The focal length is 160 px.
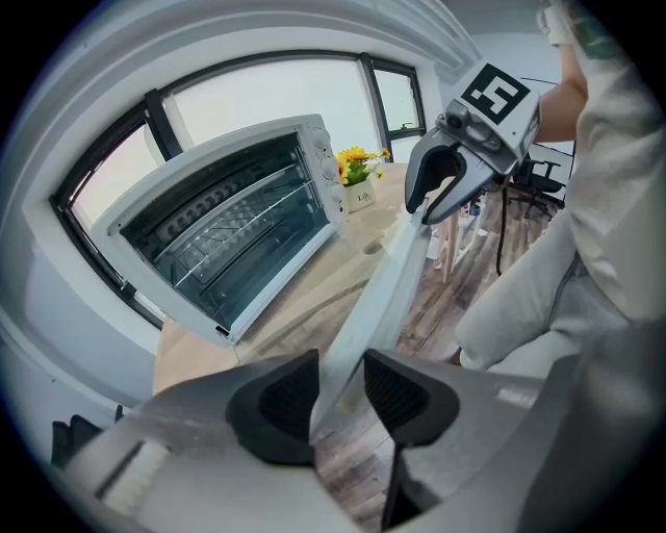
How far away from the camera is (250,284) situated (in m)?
0.323

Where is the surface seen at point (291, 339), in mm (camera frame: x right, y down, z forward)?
(-71, 111, 233)

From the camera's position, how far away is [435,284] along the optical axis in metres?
1.031

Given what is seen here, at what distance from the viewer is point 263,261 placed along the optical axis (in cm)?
39.0

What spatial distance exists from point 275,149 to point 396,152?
1825mm

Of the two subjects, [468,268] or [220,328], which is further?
[468,268]

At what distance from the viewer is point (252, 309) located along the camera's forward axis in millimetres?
252

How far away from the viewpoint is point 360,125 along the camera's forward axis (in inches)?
44.78

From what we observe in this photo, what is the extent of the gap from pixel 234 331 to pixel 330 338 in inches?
6.31

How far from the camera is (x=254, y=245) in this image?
0.436 m

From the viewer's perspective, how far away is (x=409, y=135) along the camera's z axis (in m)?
1.438

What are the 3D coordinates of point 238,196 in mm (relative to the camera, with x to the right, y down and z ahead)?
(-159, -121, 219)

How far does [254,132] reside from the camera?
6.80 inches

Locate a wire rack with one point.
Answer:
(225, 234)

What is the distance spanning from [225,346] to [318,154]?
1.297ft

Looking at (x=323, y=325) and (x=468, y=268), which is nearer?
(x=323, y=325)

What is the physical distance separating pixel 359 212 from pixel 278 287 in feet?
1.043

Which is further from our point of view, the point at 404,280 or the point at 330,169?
the point at 330,169
